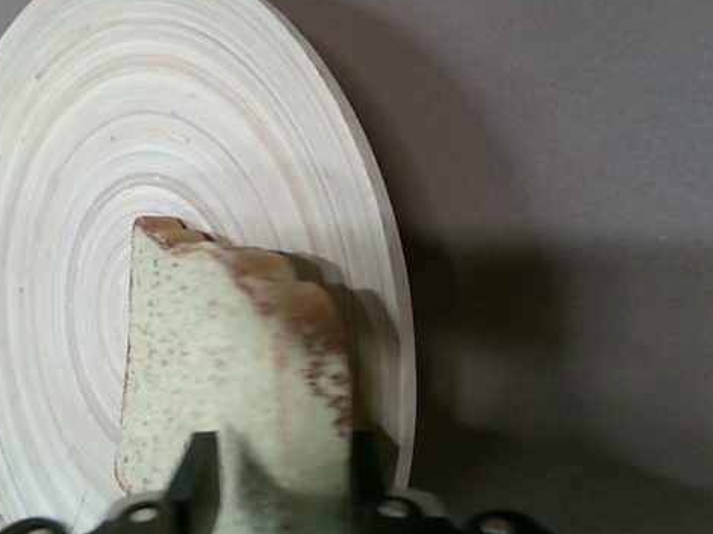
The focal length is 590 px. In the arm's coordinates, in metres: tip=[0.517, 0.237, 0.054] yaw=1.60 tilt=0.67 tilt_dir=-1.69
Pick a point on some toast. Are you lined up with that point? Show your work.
Toast: at (233, 356)
Spot straight below the gripper: (281, 463)
Offset right in the picture ≈ -0.008 m
Offset up in the picture ≈ 0.031 m
Picture right, in the arm's axes = (cos(yaw), sin(yaw)) = (cos(1.60), sin(1.60)) = (-0.029, 1.000)
Picture up, in the arm's axes = (-sin(yaw), cos(yaw)) = (-1.000, -0.029)
Move = offset right × picture right + offset up × picture up = -0.008 × (-0.029, 1.000) + 0.031 × (-1.000, -0.029) = (-0.031, -0.009) m
Goal = tip + move = (0.517, 0.237) + (-0.031, -0.009) = (0.486, 0.228) m
Length of the move = √((-0.031)² + (-0.009)²) = 0.032 m
Lined up (within 0.02 m)? 0.032 ≥ 0.02, so no
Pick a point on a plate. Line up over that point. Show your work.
Plate: at (105, 156)
Spot straight below the gripper: (281, 463)
Offset right in the picture ≈ -0.136 m
Offset up in the picture ≈ 0.102 m
Picture right, in the arm's axes = (cos(yaw), sin(yaw)) = (cos(1.60), sin(1.60)) = (-0.029, 1.000)
Picture up, in the arm's axes = (-sin(yaw), cos(yaw)) = (-1.000, -0.029)
Move = offset right × picture right + offset up × picture up = -0.136 × (-0.029, 1.000) + 0.102 × (-1.000, -0.029) = (-0.098, -0.139) m
Goal = tip + move = (0.517, 0.237) + (-0.098, -0.139) = (0.419, 0.098) m
Length of the move = √((-0.098)² + (-0.139)²) = 0.170 m
Lined up before the move (within 0.02 m)? 0.170 ≥ 0.02, so no
